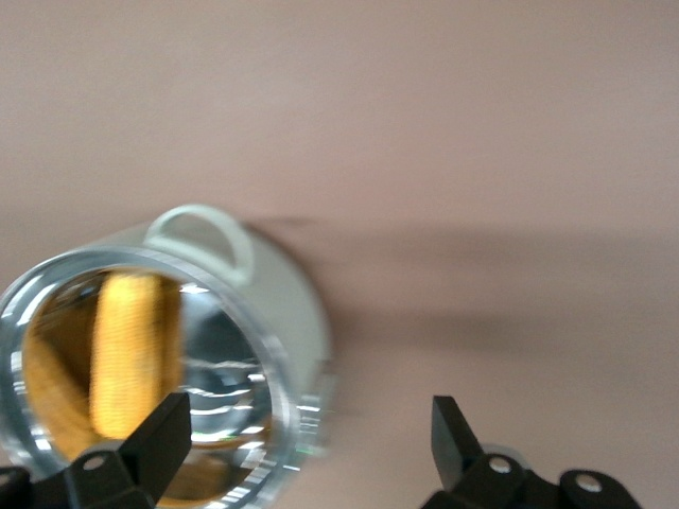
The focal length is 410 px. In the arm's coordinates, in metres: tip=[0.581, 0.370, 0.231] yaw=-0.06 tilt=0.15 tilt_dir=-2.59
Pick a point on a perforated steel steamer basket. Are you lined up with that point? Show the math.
Perforated steel steamer basket: pixel (256, 336)
Going straight down, the gripper lands at: (357, 270)
Offset right in the picture ≈ -0.059 m
Offset up in the picture ≈ -0.016 m
Picture right, in the arm's axes = (cos(yaw), sin(yaw)) = (cos(-0.06), sin(-0.06)) = (0.998, -0.060)
Picture up, in the arm's axes = (-sin(yaw), cos(yaw)) = (0.060, 0.998)
Move = offset right × picture right + offset up × picture up = -0.059 × (0.998, -0.060) + (-0.016) × (0.060, 0.998) = (-0.060, -0.012) m
Target = tip + move = (0.581, 0.370) + (-0.060, -0.012) = (0.521, 0.358) m
Length of the move = √((-0.060)² + (-0.012)²) = 0.061 m
Lined up (within 0.02 m)? 0.061 ≥ 0.02, so no
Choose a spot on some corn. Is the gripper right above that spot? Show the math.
Corn: pixel (128, 350)
Going straight down, the gripper lands at: (357, 270)
Offset right in the picture ≈ -0.173 m
Offset up in the picture ≈ -0.043 m
Picture right, in the arm's axes = (cos(yaw), sin(yaw)) = (cos(-0.06), sin(-0.06)) = (0.998, -0.060)
Picture up, in the arm's axes = (-sin(yaw), cos(yaw)) = (0.060, 0.998)
Move = offset right × picture right + offset up × picture up = -0.173 × (0.998, -0.060) + (-0.043) × (0.060, 0.998) = (-0.175, -0.033) m
Target = tip + move = (0.581, 0.370) + (-0.175, -0.033) = (0.406, 0.337) m
Length of the move = √((-0.175)² + (-0.033)²) = 0.178 m
Lined up (within 0.02 m)? 0.178 ≥ 0.02, so no
